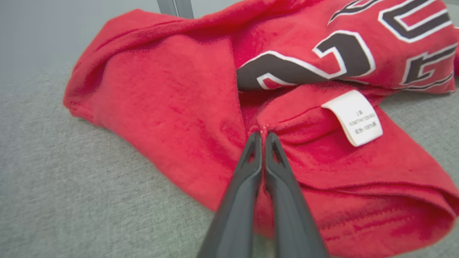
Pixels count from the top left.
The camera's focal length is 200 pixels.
Starting from the centre of the picture, which direction leads away from the garment near [306, 46], left or right?
A) right
B) left
B
For the garment near [306, 46] to come late in a sideways sweep across the picture, which side should the sweep start on, right or left?
A) right
B) left
B
